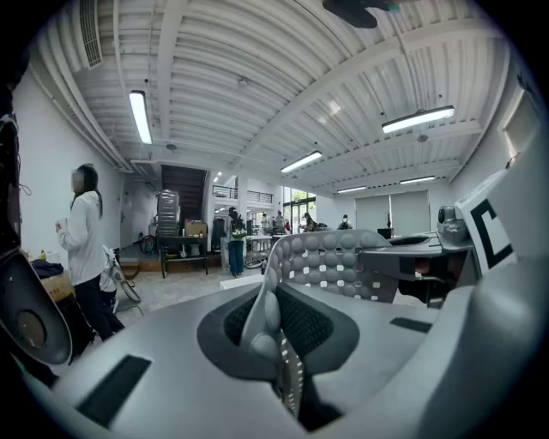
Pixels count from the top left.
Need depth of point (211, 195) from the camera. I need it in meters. around 3.387 meters
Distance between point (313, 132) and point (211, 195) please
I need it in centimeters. around 295.0 centimeters
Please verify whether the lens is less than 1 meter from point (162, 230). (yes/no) no
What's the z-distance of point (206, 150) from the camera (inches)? around 104.3 inches
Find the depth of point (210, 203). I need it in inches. around 132.5 inches
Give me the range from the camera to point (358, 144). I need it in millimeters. around 2296 millimeters
